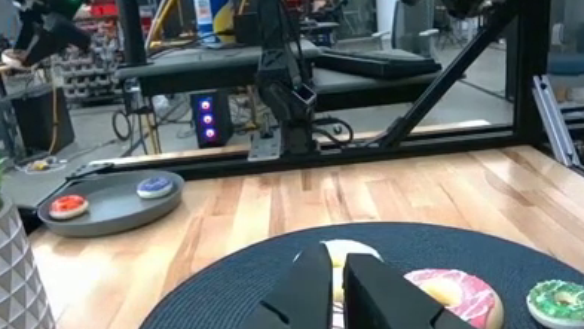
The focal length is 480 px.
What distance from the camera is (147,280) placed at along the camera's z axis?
1.630 feet

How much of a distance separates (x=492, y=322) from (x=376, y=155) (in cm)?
47.2

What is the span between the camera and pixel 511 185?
61.8 centimetres

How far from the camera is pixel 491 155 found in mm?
725

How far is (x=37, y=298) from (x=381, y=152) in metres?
0.54

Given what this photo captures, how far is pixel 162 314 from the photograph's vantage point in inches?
16.88

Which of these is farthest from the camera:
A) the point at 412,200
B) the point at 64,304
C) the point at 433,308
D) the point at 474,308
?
the point at 412,200

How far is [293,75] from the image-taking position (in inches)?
29.44

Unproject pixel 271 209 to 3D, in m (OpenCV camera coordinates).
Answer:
(-0.027, 0.059, 0.634)

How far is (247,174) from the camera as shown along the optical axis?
2.508 feet

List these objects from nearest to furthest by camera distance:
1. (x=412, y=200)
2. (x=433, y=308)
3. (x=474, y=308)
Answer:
(x=433, y=308), (x=474, y=308), (x=412, y=200)

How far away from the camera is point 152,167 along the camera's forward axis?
829 millimetres

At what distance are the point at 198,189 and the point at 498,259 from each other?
0.44 m

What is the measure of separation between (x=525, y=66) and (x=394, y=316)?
0.75 m

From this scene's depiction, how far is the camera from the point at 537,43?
709 mm

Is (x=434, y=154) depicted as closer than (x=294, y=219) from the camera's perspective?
No

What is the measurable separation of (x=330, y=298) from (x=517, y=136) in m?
0.77

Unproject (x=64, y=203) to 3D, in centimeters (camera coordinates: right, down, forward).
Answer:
(-31.2, 5.3, 65.9)

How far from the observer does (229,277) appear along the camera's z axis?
0.48 meters

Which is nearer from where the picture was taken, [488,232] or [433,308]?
[433,308]

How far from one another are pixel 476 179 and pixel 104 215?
50.7 cm

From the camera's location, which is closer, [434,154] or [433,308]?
[433,308]

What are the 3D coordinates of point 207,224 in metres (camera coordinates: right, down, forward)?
(-0.107, 0.076, 0.610)
